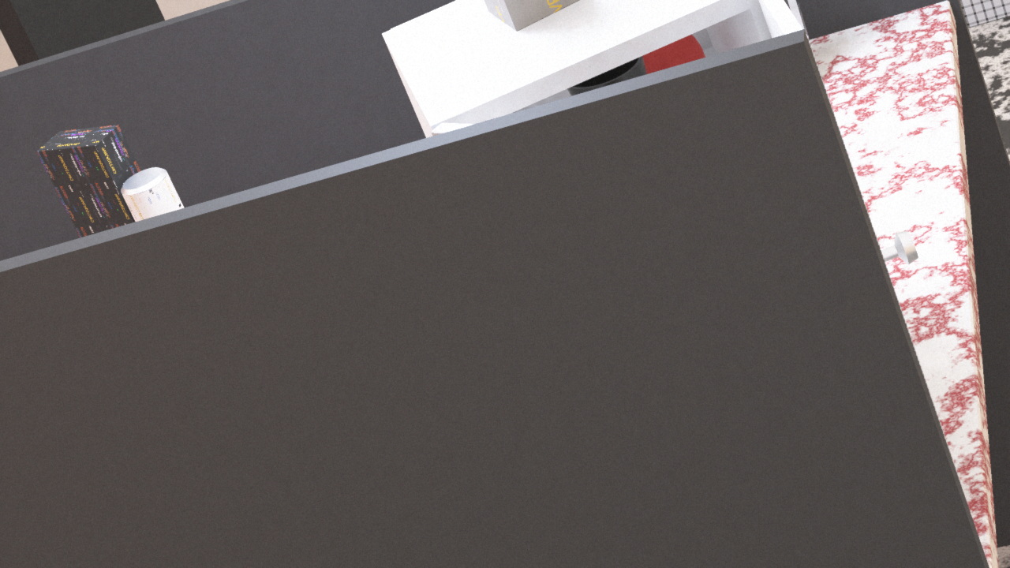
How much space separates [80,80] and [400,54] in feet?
3.40

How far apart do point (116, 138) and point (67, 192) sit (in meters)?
0.09

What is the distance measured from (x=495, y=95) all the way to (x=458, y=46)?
0.457 ft

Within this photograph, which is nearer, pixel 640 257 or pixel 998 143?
pixel 640 257

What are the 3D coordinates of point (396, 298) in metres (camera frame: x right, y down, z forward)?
(-0.078, 0.010, 1.822)

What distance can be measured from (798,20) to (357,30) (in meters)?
0.55

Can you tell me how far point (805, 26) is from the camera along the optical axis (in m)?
2.85

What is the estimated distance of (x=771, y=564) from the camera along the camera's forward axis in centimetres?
189.8

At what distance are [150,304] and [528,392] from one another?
282mm

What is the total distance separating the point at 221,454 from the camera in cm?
190.8

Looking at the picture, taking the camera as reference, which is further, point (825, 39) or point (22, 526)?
point (825, 39)

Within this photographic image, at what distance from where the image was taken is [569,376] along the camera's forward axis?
183.7 centimetres

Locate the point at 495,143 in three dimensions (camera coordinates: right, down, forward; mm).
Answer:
(-7, -96, 1750)

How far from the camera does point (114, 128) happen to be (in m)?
2.73

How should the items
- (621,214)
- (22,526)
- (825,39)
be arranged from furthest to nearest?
(825,39) → (22,526) → (621,214)

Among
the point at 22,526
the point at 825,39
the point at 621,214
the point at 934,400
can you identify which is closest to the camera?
the point at 621,214

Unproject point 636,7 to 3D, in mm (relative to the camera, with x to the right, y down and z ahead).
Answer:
(108, -226, 2084)

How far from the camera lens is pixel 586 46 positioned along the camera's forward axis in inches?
80.77

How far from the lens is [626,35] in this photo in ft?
6.70

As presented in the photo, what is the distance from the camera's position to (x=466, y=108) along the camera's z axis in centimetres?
203.0

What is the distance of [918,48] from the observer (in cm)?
285.8

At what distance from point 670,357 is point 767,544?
17.5 cm

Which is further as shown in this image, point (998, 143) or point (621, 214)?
point (998, 143)
